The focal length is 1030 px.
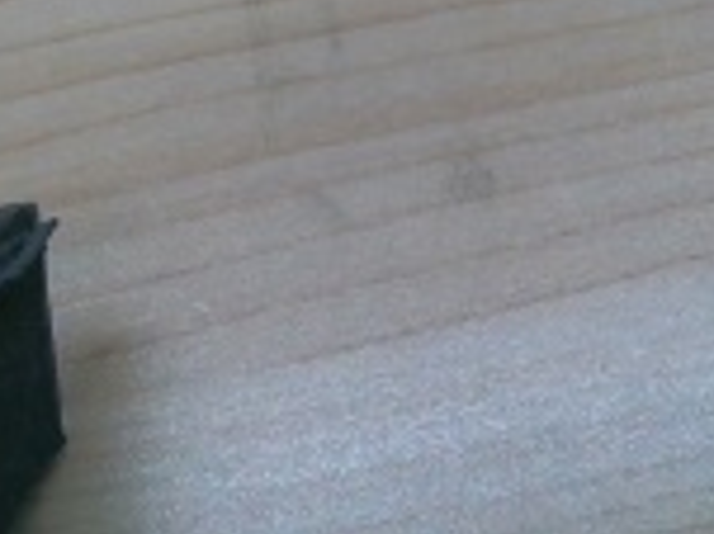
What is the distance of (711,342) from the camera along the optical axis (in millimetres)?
117

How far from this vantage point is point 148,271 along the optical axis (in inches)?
4.81

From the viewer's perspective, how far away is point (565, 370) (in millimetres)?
117

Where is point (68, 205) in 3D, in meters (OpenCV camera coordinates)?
(-0.035, -0.008, 0.125)

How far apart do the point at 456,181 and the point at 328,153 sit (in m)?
0.016

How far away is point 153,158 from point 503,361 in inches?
1.94

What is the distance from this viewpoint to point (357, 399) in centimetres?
11.6

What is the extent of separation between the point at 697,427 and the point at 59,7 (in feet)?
0.313

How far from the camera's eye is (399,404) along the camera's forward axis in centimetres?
11.6

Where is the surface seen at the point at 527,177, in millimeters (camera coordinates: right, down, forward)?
(21, -11, 126)

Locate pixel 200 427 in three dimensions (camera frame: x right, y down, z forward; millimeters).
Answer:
(-17, 18, 115)

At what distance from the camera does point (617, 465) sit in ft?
0.369

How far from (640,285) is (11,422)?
0.071m

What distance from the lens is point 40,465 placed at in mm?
104

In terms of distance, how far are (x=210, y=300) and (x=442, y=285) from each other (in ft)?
0.089

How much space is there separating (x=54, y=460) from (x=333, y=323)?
3.4 centimetres

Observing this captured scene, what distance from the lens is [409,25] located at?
0.133 m

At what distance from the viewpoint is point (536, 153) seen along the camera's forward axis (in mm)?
127
